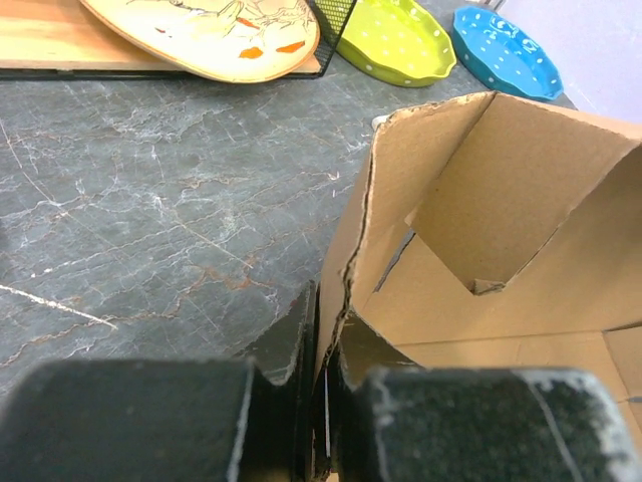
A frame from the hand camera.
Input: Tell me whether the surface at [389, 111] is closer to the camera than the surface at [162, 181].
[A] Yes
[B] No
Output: [B] No
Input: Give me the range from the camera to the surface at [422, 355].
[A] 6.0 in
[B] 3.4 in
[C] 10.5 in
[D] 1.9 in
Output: [C] 10.5 in
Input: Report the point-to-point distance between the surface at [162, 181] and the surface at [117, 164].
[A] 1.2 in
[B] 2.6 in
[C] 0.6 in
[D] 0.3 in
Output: [A] 1.2 in
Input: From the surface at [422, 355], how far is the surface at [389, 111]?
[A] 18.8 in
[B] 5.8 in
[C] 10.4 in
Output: [C] 10.4 in
